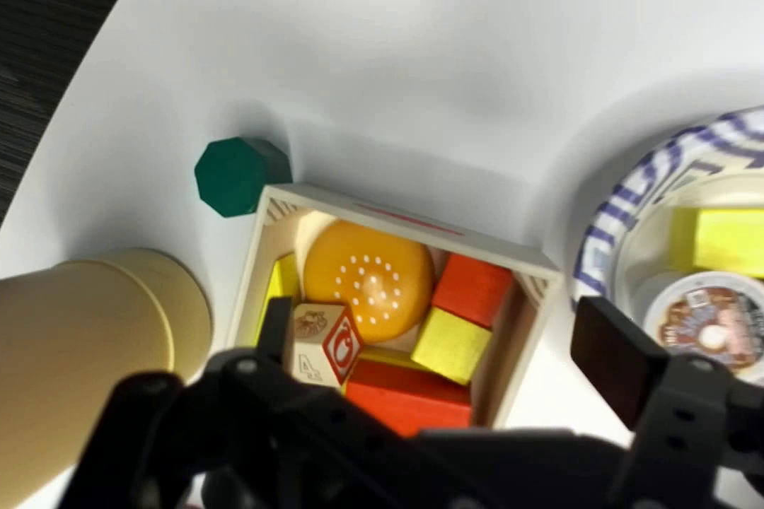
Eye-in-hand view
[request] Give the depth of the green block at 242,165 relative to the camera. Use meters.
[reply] About 0.243 m.
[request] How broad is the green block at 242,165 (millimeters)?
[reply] roughly 49 mm
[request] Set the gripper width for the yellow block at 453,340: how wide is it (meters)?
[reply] Looks like 0.030 m.
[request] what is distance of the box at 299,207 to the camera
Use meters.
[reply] It's 0.245 m away.
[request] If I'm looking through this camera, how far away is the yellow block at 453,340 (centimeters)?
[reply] Depth: 24.4 cm.
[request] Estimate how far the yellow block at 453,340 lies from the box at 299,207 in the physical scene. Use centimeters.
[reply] My estimate is 9.6 cm.
